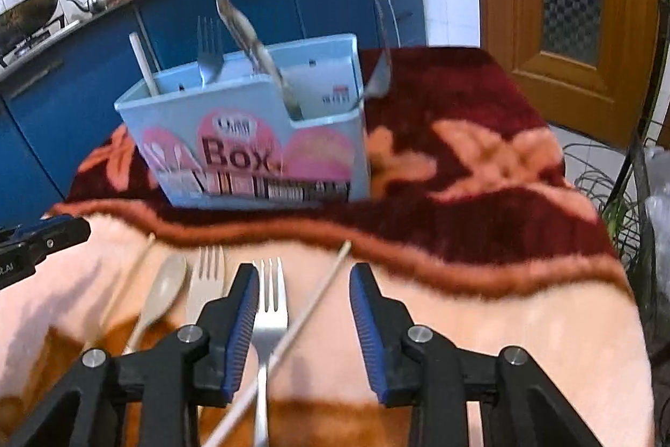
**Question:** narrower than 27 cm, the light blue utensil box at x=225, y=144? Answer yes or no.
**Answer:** Yes

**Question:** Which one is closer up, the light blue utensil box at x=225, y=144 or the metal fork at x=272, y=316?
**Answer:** The metal fork sits closer.

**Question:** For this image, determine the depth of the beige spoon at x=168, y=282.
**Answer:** 21.6 cm.

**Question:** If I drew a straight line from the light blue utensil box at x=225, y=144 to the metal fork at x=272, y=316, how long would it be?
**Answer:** Just about 12.0 cm.

